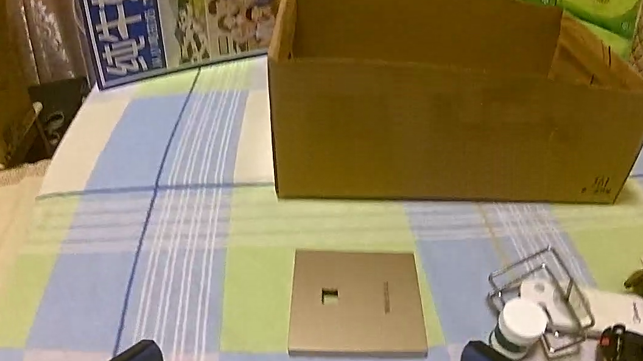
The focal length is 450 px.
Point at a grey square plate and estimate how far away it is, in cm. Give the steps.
Pixel: (359, 302)
Endpoints: (290, 301), (422, 305)
Size in the image = sqrt((422 - 290)^2 + (305 - 301)^2) = 132 px
True size: about 8.9 cm
Depth = focal length * true size / size in the image = 450 * 8.9 / 132 = 30.3 cm
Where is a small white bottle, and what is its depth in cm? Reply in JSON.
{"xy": [520, 327], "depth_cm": 25.6}
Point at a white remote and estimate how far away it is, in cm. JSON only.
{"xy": [612, 309], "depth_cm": 28.0}
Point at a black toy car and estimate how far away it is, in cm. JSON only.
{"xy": [636, 354], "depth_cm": 24.6}
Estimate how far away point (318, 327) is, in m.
0.287
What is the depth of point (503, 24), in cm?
45.7
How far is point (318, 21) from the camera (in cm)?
46.7
